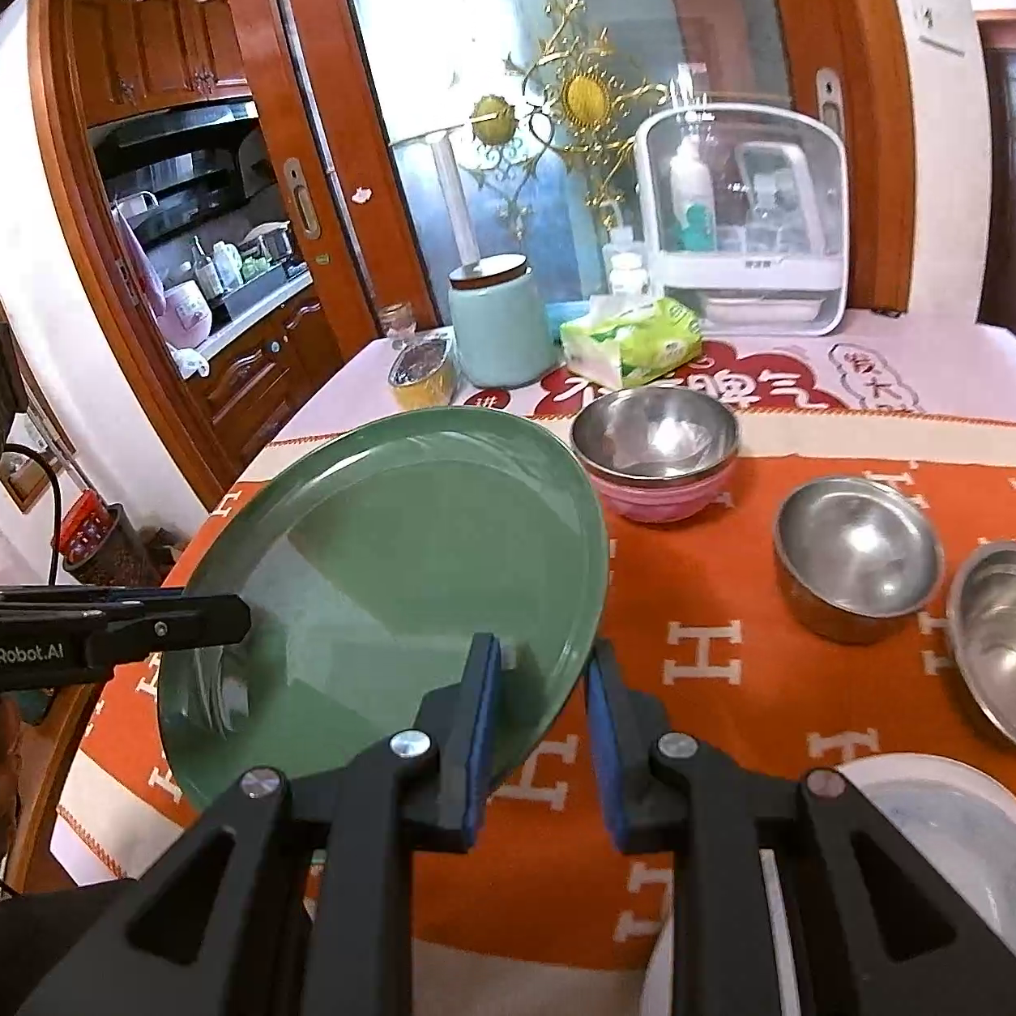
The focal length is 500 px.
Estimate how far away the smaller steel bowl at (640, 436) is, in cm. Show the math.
Real span ≈ 11.8 cm
Edge pixels: (571, 436), (737, 436)
Span in pixels = 737 - 571 = 166 px
Distance from the camera = focal length · real span / span in pixels = 500 · 11.8 / 166 = 35.5 cm
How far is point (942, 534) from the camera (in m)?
0.289
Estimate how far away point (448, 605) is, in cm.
14.9
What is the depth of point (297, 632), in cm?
16.3
